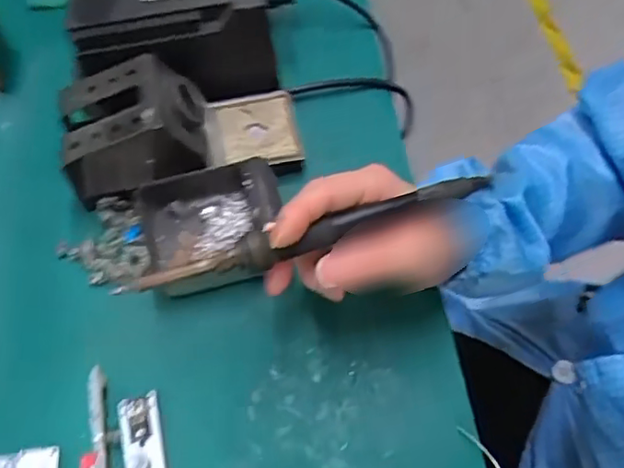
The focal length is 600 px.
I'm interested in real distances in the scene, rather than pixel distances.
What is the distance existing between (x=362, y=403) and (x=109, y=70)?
0.904 feet

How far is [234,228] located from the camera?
1.331 feet

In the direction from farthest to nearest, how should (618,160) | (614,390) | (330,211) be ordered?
(618,160), (614,390), (330,211)

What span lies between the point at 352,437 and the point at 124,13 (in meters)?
0.31

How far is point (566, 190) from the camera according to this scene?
40.4 cm

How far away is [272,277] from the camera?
0.32m

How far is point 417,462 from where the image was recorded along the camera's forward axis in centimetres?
34.4

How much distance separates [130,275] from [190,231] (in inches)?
2.11

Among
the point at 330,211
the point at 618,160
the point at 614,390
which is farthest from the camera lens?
the point at 618,160

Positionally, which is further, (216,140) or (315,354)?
(216,140)

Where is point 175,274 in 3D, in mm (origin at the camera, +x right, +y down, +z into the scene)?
(-71, 21, 313)

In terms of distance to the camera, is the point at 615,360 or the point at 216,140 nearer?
the point at 615,360

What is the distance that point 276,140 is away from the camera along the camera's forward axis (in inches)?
17.23

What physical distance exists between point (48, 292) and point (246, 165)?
6.18 inches

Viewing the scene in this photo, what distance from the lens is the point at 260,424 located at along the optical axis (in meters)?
0.35

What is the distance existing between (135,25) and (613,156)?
13.11 inches

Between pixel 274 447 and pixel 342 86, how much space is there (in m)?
0.28

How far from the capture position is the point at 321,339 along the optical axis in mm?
378

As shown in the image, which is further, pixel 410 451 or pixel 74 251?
pixel 74 251

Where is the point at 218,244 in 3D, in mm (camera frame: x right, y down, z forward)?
(-63, 7, 404)

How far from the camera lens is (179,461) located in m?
0.34

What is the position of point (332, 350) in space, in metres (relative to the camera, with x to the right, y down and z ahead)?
(0.013, 0.073, 0.376)

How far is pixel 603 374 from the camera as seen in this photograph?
36.6 centimetres
